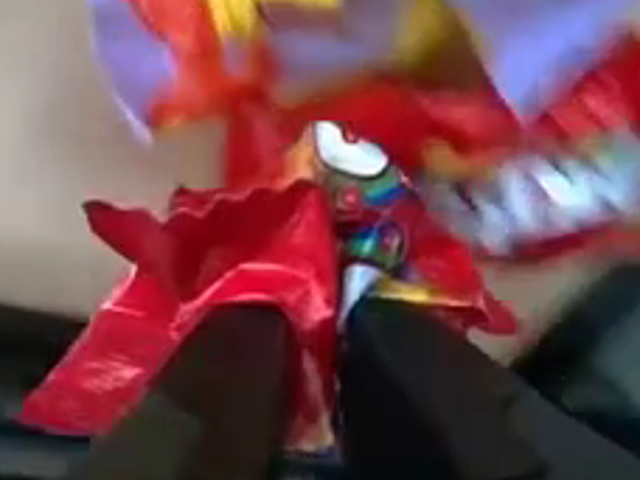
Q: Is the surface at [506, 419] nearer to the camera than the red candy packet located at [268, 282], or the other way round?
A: surface at [506, 419]
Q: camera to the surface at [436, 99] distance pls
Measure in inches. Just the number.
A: 4.6
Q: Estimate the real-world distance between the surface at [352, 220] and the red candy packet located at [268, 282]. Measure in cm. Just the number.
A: 1.4
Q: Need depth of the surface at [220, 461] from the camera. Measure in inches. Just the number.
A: 2.5
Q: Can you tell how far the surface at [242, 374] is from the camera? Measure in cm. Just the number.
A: 7.9
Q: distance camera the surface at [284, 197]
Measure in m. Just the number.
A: 0.107
